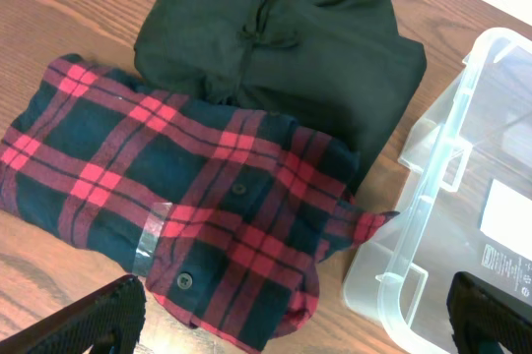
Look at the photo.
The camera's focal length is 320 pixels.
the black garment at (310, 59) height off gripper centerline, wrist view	Up: 37 mm
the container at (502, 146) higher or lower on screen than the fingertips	Higher
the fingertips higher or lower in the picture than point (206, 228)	Lower
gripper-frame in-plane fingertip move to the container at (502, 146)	Right: 246 mm / down: 56 mm
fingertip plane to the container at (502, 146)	275 mm
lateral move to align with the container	Right: 246 mm
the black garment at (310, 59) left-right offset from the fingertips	Right: 22 mm
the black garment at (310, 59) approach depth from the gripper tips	274 mm
